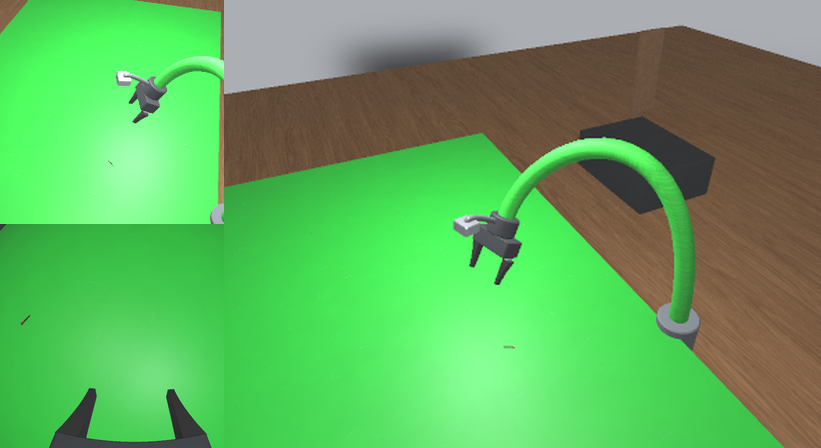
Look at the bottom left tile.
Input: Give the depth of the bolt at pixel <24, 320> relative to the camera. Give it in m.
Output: 0.205 m
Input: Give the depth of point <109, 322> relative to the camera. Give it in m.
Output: 0.189 m
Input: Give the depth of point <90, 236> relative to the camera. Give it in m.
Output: 0.226 m
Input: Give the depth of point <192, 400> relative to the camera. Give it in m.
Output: 0.155 m
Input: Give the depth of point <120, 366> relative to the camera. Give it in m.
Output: 0.177 m
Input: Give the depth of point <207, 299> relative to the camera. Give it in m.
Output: 0.177 m
